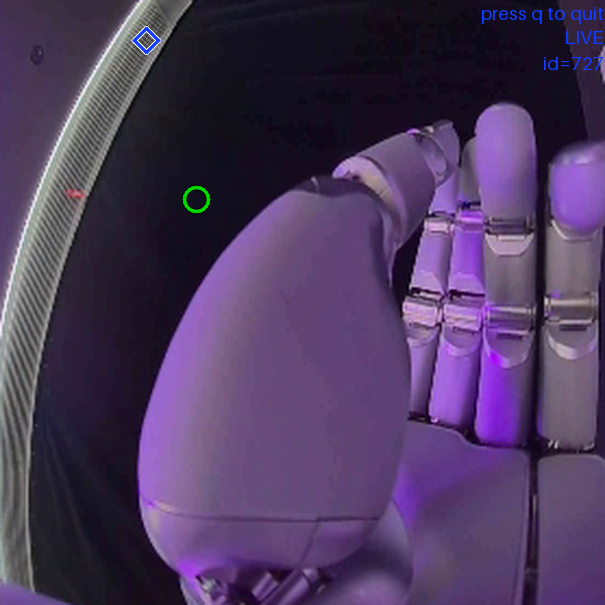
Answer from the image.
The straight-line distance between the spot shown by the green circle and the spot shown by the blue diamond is 102.4cm.
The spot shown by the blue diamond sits 119.3cm from the camera.
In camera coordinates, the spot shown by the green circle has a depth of 84.7cm.
